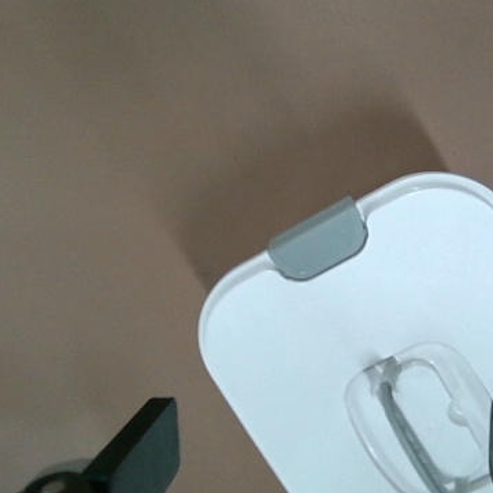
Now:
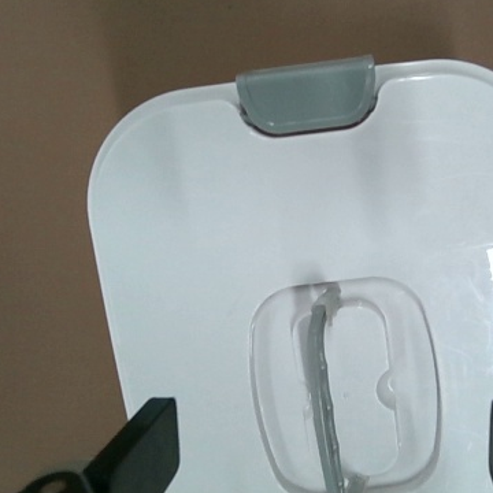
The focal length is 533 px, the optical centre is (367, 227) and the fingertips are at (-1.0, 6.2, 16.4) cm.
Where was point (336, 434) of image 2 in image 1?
[430, 457]
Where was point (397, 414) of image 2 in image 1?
[471, 427]
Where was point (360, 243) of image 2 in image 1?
[397, 325]
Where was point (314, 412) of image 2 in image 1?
[406, 451]
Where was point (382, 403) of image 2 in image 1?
[456, 424]
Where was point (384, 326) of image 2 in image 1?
[436, 373]
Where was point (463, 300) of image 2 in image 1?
[484, 337]
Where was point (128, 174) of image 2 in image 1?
[225, 339]
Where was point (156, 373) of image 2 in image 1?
[294, 452]
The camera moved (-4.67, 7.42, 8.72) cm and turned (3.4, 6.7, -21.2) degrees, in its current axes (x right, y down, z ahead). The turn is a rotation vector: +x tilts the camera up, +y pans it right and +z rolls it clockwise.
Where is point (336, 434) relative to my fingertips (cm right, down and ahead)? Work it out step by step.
Same point in image 1: (430, 457)
Lens distortion: small
Without the rotation = (430, 457) rotated by (-3.4, -6.7, 21.2) degrees = (274, 491)
Shift in x = 274 - 336 = -62 px
Pixels from centre = 274 - 367 = -93 px
Depth = (focal length * move right - pixels from centre * move ahead) / shift = (533 * (-4.67) - (-93) * 8.72) / (-62) = (-2489.11 - (-810.96)) / (-62) = -1678.15 / (-62) = 27.1 cm
Right of the camera = (x - centre x) * depth / focal length = (336 - 367) * 27.1 / 533 = -1.6 cm
Down from the camera = (y - centre y) * depth / focal length = (434 - 227) * 27.1 / 533 = 10.5 cm
Offset = (right, down, depth) - fingertips = (-1.6, 10.5, 27.1) - (-1.0, 6.2, 16.4) = (-0.6, 4.3, 10.7) cm
If I closed now, would that point be between the fingertips? no
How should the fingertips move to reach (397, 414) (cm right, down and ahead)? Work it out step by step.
Same point in image 1: (471, 427)
Lens distortion: small
Without the rotation = (471, 427) rotated by (-3.4, -6.7, 21.2) degrees = (325, 475)
Shift in x = 325 - 397 = -72 px
Pixels from centre = 325 - 367 = -42 px
Depth = (focal length * move right - pixels from centre * move ahead) / shift = (533 * (-4.67) - (-42) * 8.72) / (-72) = (-2489.11 - (-366.24)) / (-72) = -2122.87 / (-72) = 29.5 cm
Right of the camera = (x - centre x) * depth / focal length = (397 - 367) * 29.5 / 533 = 1.7 cm
Down from the camera = (y - centre y) * depth / focal length = (414 - 227) * 29.5 / 533 = 10.3 cm
Offset = (right, down, depth) - fingertips = (1.7, 10.3, 29.5) - (-1.0, 6.2, 16.4) = (2.7, 4.1, 13.1) cm
If I closed now, would that point be between the fingertips? no
